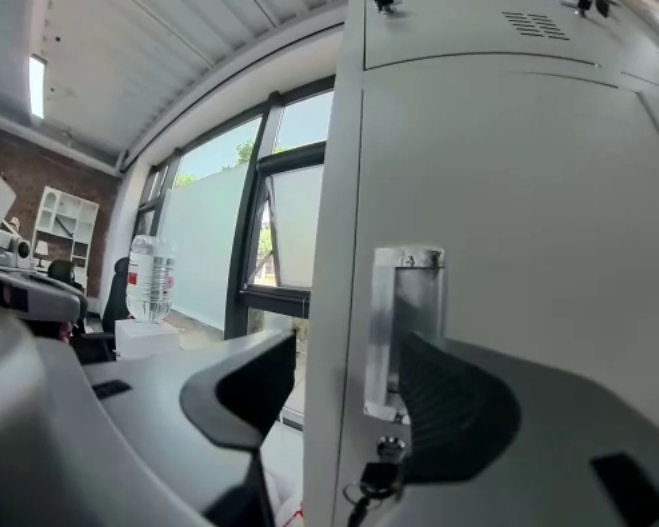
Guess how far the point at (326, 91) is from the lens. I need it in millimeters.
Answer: 1129 millimeters
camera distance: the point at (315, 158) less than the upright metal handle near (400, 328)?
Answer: No
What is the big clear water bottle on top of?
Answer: A white box-shaped stand
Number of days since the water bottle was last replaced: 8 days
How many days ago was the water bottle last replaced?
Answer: The water bottle was last replaced 8 days ago.
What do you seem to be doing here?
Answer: I seem to be reaching for the cabinet's handle to open its door.
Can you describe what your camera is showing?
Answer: A gripper is up close to a pale metal cabinet door with a metal handle and keys hanging from its lock, with large windows, a big water bottle and white shelves in the room to the left.
